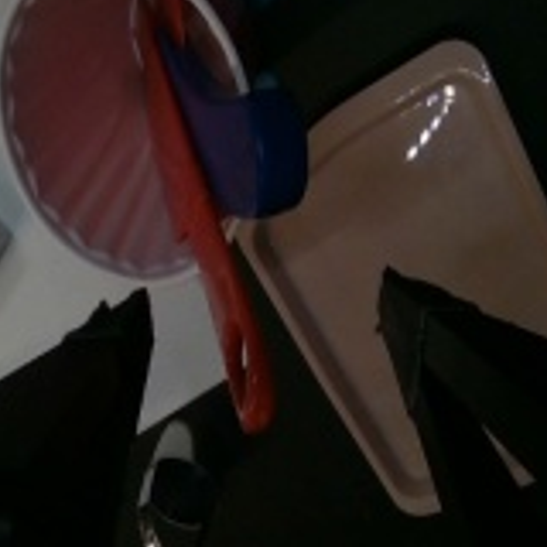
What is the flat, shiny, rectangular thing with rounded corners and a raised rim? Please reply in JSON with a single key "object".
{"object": "tray"}
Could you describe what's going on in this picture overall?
This is a dim view from a gripper, whose two dark jaws reach in from the left and right edges. Between and beyond them are a pinkish, ridged round container with a red-handled item and a blue item by it, and a glossy beige tray on the right. A pale surface shows on the left, and much of the rest is too dark to make out.
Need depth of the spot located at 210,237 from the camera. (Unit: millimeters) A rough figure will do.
158mm
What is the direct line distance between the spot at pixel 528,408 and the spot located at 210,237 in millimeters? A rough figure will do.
96mm
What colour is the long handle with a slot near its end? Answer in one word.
Red
